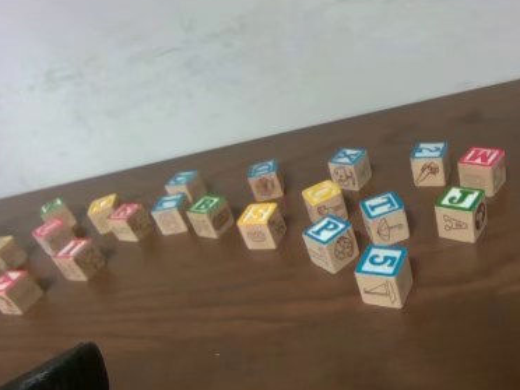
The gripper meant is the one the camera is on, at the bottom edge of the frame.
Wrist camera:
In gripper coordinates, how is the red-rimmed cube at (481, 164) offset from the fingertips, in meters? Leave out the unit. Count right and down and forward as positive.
[+0.126, +0.045, +0.290]

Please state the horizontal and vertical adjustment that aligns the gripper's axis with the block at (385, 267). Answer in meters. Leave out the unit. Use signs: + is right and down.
[+0.038, +0.086]

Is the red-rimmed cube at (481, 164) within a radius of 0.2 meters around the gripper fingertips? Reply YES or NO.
NO

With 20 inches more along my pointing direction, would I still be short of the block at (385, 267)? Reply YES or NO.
NO

